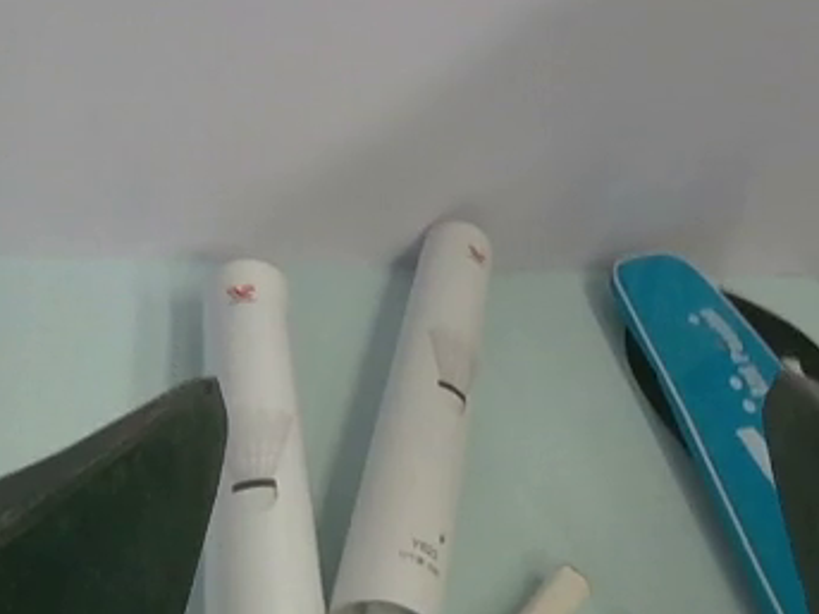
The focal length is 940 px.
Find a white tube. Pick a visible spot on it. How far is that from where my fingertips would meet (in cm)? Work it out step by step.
Where the fingertips would meet: at (490, 374), depth ≈ 14.9 cm
White tube: at (390, 584), depth ≈ 51.6 cm
Ahead = object depth − fingertip depth = 51.6 − 14.9 = 36.7 cm
Right of the fingertips ≈ -6.0 cm
Down from the fingertips ≈ 16.0 cm
Total distance = √(ahead² + right² + down²) = √(36.7² + (-6.0)² + 16.0²) = 40.5 cm
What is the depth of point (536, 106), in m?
0.795
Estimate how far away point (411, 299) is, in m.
0.753
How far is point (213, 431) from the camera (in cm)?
14.5
